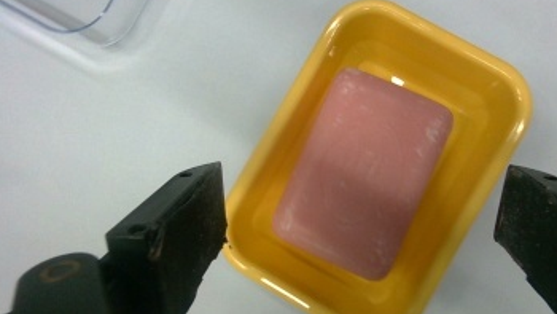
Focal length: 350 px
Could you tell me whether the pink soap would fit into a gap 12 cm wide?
Yep

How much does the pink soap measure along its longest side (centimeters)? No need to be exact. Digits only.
8

